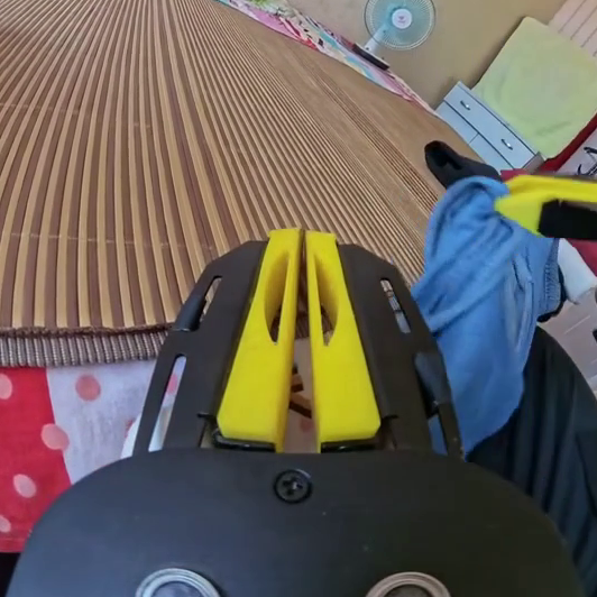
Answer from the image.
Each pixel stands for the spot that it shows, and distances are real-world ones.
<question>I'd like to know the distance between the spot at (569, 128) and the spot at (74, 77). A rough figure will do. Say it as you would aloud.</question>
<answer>two thousand six hundred fifty millimetres</answer>
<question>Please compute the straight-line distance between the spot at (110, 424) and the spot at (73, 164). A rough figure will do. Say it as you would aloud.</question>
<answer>one hundred twenty-seven millimetres</answer>
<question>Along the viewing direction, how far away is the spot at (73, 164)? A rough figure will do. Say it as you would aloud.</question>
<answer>one hundred twenty-nine millimetres</answer>
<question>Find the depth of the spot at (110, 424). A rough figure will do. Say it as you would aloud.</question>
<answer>ninety-five millimetres</answer>
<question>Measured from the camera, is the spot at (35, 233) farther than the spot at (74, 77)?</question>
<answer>nope</answer>
